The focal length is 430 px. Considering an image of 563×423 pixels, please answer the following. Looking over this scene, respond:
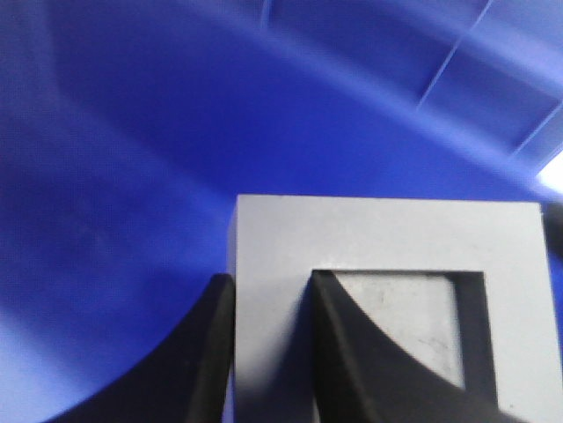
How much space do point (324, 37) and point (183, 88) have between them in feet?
0.600

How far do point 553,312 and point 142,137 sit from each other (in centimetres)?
36.6

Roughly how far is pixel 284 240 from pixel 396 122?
0.563 feet

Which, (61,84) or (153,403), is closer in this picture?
(153,403)

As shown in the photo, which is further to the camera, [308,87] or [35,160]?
[35,160]

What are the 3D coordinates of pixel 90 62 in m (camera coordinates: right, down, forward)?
(-0.162, -0.117, 0.394)

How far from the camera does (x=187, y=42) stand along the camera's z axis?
0.321 m

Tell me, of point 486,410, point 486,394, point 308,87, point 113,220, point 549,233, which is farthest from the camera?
point 113,220

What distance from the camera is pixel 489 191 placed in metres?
0.262

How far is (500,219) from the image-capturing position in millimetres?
132

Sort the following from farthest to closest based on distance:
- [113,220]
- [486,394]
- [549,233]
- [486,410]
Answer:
[113,220]
[549,233]
[486,394]
[486,410]

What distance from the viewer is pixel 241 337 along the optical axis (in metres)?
0.115

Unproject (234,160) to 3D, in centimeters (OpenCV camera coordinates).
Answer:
(-3.1, -2.7, 36.9)

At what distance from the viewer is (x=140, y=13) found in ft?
1.081

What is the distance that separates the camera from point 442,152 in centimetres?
26.3

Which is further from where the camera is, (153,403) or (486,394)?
(486,394)

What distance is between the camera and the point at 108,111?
0.422 m

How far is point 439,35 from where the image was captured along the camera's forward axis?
0.383 m

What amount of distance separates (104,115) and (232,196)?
6.09 inches

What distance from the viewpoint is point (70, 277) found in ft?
1.082

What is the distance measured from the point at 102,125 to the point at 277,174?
198 mm

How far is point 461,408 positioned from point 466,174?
22.7 cm

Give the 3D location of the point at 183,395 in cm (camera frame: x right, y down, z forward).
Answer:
(-1.3, 3.0, 6.6)
